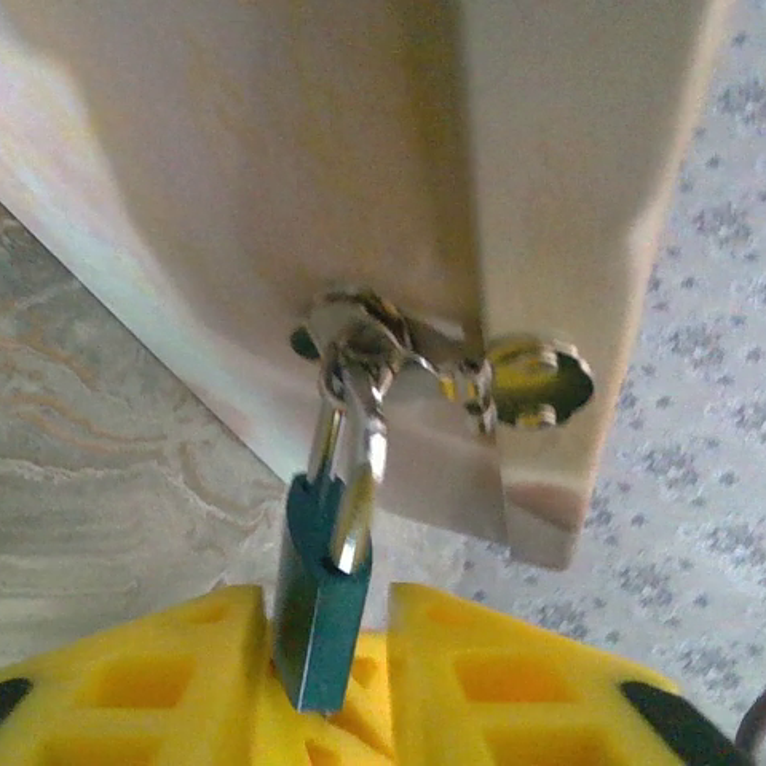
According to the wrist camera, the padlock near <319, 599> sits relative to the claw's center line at 14 millimeters up.
